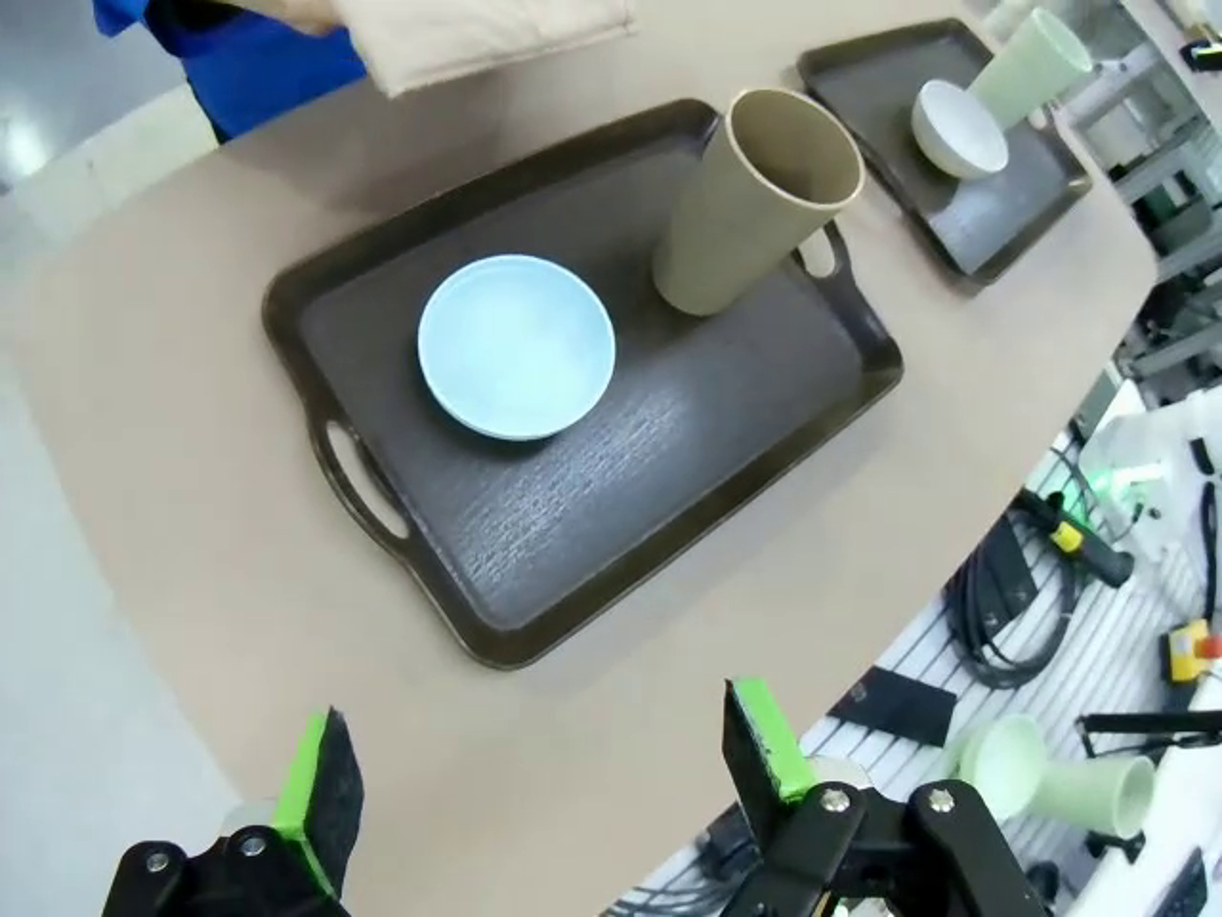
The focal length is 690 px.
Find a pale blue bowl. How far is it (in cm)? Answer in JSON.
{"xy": [516, 346], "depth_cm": 41.8}
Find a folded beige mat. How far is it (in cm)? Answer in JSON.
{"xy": [489, 37], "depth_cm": 32.7}
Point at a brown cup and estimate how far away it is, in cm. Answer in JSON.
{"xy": [755, 199], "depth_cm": 34.2}
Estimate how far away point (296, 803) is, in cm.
9.7
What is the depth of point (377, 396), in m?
0.420
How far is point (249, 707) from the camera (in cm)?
36.2
